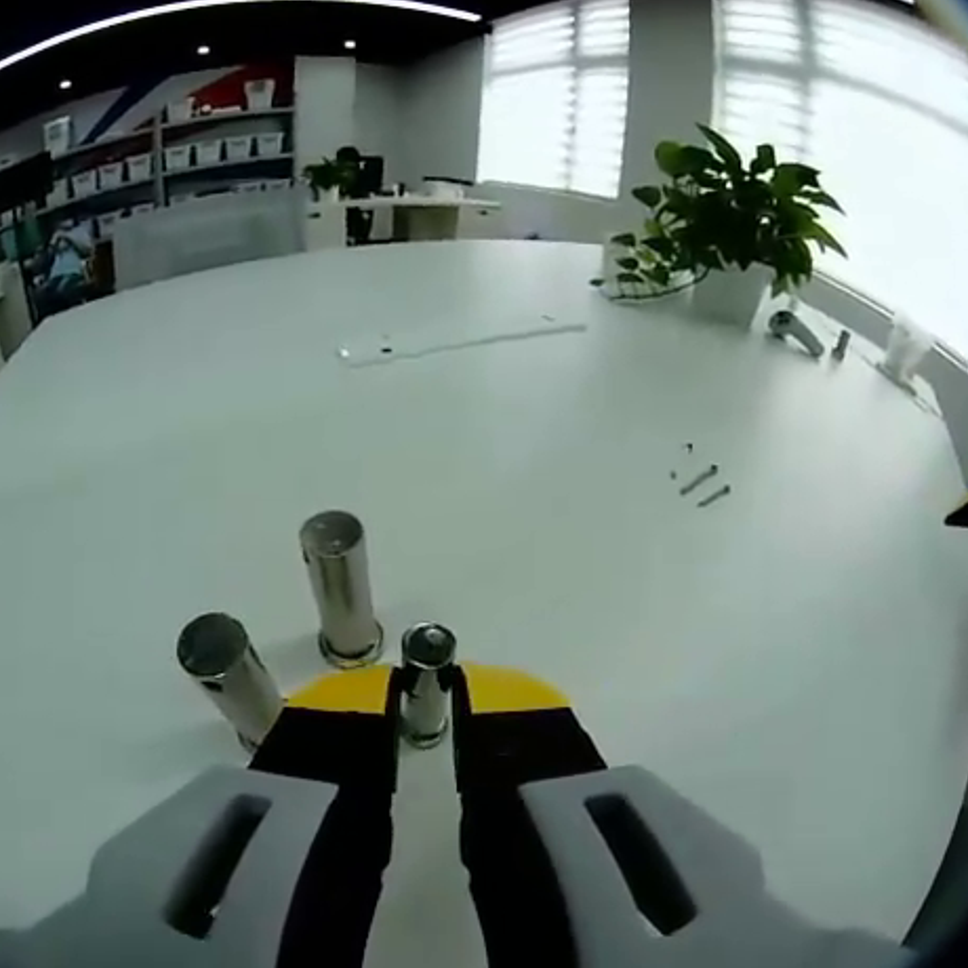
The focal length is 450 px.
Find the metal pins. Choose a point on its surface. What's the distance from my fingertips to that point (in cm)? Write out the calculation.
Where the fingertips would meet: at (431, 681), depth: about 11.6 cm
Metal pins: at (341, 577), depth: about 13.2 cm
Forward = object depth - fingertip depth = 13.2 - 11.6 = 1.6 cm
Right of the fingertips: about -2.7 cm
Down from the fingertips: about -2.7 cm
Straight-line distance = sqrt(forward^2 + right^2 + down^2) = sqrt(1.6^2 + (-2.7)^2 + (-2.7)^2) = 4.1 cm
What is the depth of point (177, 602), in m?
0.176
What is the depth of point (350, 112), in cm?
356.5
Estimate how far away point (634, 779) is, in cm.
5.6
